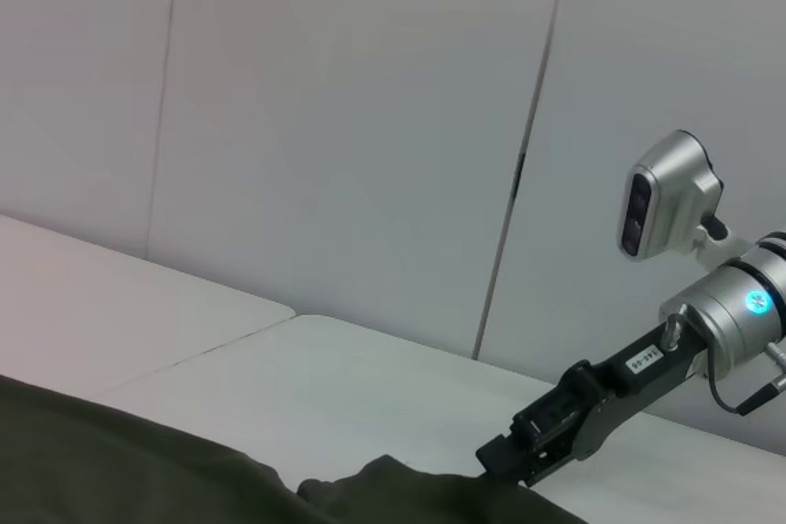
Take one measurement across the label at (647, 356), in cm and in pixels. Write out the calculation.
Real size ≈ 2.2 cm
Endpoints: (630, 369), (658, 350)
Size in pixels = √((658 − 630)² + (369 − 350)²) = 34 px
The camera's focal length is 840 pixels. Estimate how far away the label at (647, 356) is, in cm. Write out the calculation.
Distance = focal length × real size ÷ size in pixels = 840 × 2.2 ÷ 34 = 54.4 cm
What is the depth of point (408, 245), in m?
0.820
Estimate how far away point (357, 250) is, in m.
0.838
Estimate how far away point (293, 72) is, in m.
0.834
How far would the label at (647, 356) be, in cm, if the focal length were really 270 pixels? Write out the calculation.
Distance = focal length × real size ÷ size in pixels = 270 × 2.2 ÷ 34 = 17.5 cm
